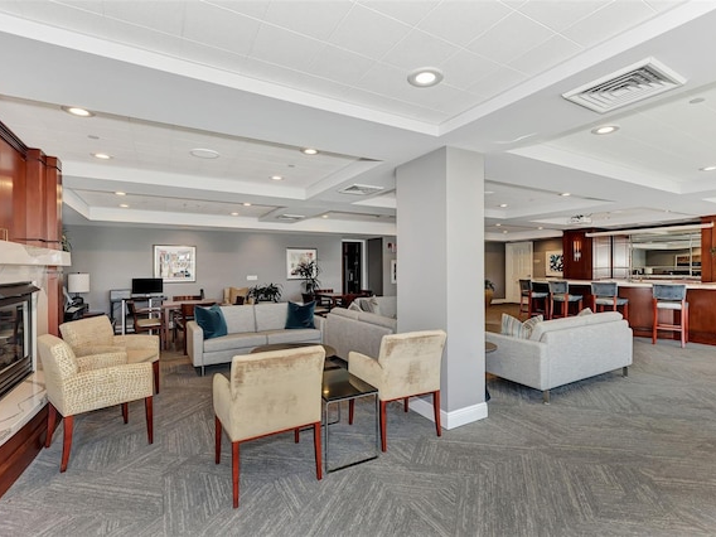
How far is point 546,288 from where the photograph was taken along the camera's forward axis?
8746 millimetres

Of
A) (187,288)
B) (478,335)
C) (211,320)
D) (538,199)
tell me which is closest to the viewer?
(478,335)

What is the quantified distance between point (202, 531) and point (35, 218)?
11.0 feet

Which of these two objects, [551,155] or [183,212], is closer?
[551,155]

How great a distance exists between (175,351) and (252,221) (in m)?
3.54

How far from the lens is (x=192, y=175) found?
16.9 ft

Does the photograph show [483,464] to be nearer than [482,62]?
No

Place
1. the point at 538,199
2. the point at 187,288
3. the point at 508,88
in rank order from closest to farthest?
the point at 508,88
the point at 538,199
the point at 187,288

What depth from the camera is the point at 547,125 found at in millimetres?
2931

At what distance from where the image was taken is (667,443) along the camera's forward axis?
304 cm

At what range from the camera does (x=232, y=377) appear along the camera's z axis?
2358 millimetres

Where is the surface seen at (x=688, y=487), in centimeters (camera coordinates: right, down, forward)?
(215, 142, 244)

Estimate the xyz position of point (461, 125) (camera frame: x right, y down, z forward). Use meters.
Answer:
(0.82, -1.12, 3.00)

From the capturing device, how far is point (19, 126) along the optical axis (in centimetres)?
336

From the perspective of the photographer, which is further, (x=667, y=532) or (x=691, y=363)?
(x=691, y=363)

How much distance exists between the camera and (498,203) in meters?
7.38

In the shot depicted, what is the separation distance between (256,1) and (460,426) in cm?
339

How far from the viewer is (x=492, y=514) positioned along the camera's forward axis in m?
2.23

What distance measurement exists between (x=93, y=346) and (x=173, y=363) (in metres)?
1.83

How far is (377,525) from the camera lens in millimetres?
2177

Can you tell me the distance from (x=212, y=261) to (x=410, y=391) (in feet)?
26.5

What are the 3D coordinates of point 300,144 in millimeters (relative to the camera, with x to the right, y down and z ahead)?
(-498, -1088, 3406)

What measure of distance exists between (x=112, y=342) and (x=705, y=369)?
7372mm
